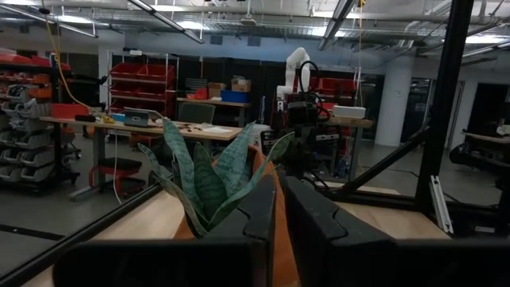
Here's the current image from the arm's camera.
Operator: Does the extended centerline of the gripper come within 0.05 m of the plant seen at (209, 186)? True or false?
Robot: false
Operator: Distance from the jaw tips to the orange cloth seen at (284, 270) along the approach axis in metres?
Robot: 0.151
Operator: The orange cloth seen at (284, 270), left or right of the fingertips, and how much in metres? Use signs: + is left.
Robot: -0.023
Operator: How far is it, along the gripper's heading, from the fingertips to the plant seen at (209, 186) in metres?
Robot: 0.171
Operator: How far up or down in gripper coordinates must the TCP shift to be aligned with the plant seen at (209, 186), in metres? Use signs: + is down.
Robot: +0.093
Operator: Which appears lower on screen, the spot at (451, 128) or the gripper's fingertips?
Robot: the gripper's fingertips
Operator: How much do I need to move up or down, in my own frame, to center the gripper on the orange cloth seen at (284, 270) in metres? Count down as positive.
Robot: +0.200
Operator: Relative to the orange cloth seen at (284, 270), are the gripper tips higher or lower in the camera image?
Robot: higher
